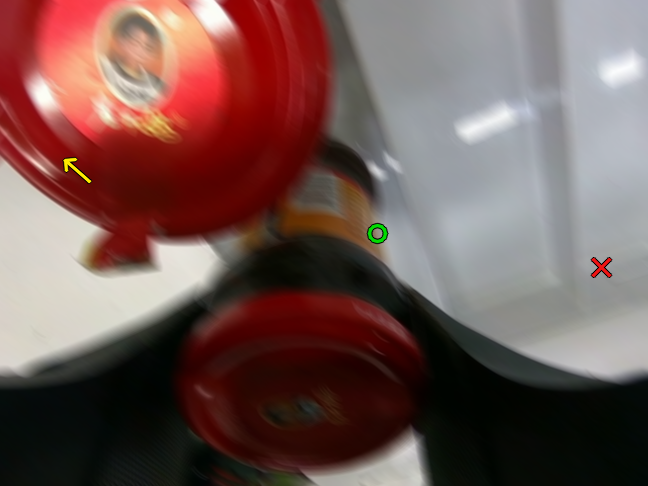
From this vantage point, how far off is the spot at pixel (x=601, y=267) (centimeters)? 27 centimetres from the camera.
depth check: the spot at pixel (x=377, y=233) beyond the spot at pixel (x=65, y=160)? yes
